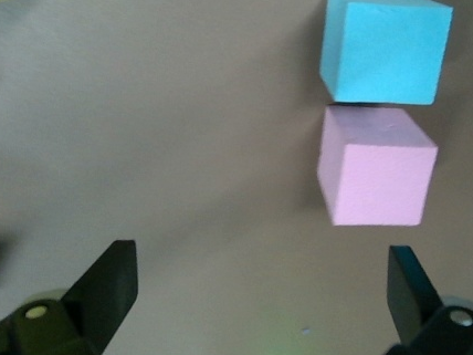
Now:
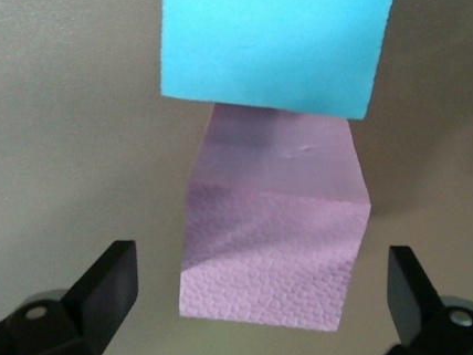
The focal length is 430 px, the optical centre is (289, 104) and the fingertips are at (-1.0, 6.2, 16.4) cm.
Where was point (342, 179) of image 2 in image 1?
[417, 138]
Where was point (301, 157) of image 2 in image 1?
[391, 130]
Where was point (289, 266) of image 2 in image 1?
[394, 185]
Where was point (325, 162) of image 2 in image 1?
[404, 131]
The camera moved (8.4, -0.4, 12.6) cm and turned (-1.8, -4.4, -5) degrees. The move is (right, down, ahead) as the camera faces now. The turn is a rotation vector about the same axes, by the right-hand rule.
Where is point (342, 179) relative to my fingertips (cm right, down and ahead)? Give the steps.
Match in image 1: (417, 138)
Lens distortion: small
With the camera's turn undone = (417, 138) rotated by (1.8, 4.4, 5) degrees = (450, 138)
Disparity in x = 450 - 342 = 108 px
Pixels from centre = 450 - 289 = 161 px
Depth = (focal length * move right - pixels from centre * move ahead) / disparity = (430 * 8.4 - 161 * 12.6) / 108 = (3612 - 2028.6) / 108 = 1583.4 / 108 = 14.7 cm
Right of the camera = (x - centre x) * depth / focal length = (342 - 289) * 14.7 / 430 = 1.8 cm
Down from the camera = (y - centre y) * depth / focal length = (179 - 104) * 14.7 / 430 = 2.6 cm
From the fingertips = (right, down, depth) - fingertips = (1.8, 2.6, 14.7) - (-1.0, 6.2, 16.4) = (2.8, -3.6, -1.7) cm
Between the fingers? no
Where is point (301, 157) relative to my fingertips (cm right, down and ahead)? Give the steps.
Match in image 1: (391, 130)
Lens distortion: small
With the camera's turn undone = (391, 130) rotated by (1.8, 4.4, 5) degrees = (424, 127)
Disparity in x = 424 - 301 = 123 px
Pixels from centre = 424 - 289 = 135 px
Depth = (focal length * move right - pixels from centre * move ahead) / disparity = (430 * 8.4 - 135 * 12.6) / 123 = (3612 - 1701) / 123 = 1911 / 123 = 15.5 cm
Right of the camera = (x - centre x) * depth / focal length = (301 - 289) * 15.5 / 430 = 0.4 cm
Down from the camera = (y - centre y) * depth / focal length = (157 - 104) * 15.5 / 430 = 1.9 cm
From the fingertips = (right, down, depth) - fingertips = (0.4, 1.9, 15.5) - (-1.0, 6.2, 16.4) = (1.4, -4.3, -0.9) cm
Between the fingers? no
